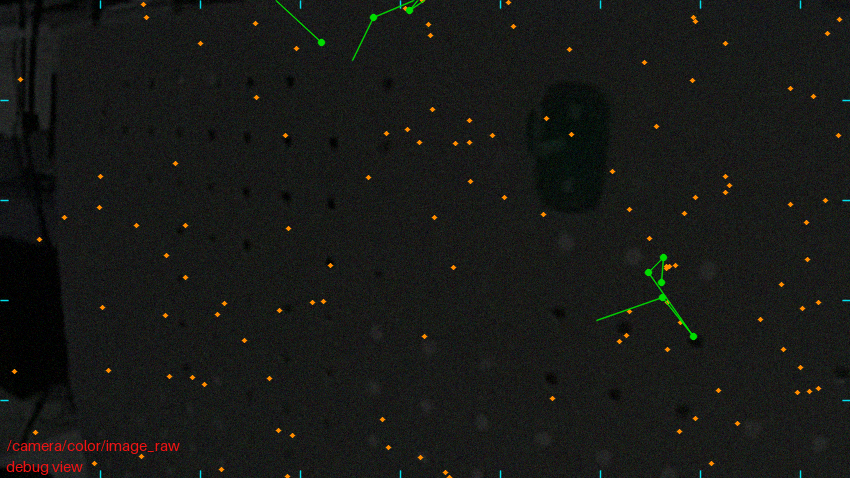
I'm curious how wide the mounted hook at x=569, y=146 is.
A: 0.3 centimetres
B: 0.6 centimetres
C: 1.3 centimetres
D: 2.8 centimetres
D

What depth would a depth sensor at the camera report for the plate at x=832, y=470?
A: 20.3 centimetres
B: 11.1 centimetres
A

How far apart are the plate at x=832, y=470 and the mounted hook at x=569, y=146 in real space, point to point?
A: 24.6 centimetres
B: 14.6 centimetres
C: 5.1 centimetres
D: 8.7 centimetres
B

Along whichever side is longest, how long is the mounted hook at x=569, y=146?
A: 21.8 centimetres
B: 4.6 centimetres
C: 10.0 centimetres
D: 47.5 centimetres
B

